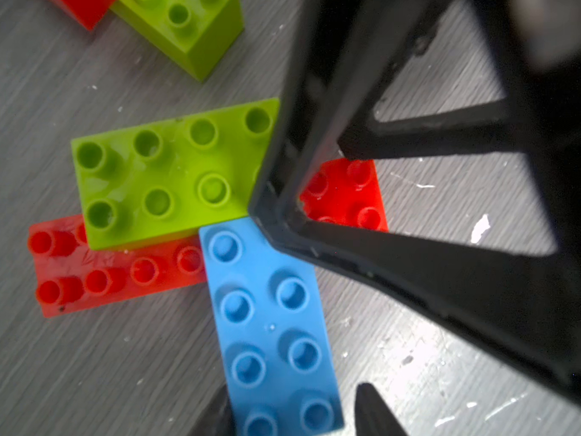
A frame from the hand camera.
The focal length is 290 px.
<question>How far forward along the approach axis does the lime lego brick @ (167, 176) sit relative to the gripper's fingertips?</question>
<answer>1.9 cm.</answer>
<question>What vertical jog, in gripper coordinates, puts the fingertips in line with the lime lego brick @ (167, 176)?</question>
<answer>6.6 cm up.</answer>
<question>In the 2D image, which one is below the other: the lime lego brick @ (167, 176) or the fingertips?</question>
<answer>The fingertips.</answer>
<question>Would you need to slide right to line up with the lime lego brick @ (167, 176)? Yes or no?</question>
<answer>No.</answer>
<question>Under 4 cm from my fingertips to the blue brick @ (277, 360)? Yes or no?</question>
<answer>Yes.</answer>
